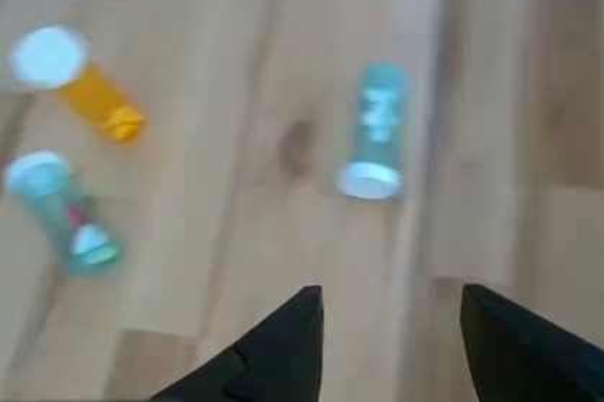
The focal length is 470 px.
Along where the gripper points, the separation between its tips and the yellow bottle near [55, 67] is 11 centimeters.
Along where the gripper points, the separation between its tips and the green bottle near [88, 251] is 11 centimeters.
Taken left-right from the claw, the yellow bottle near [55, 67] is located 14 centimeters left.
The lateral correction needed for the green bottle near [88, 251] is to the left.
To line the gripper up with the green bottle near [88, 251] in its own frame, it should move 14 centimeters left and 4 centimeters down.
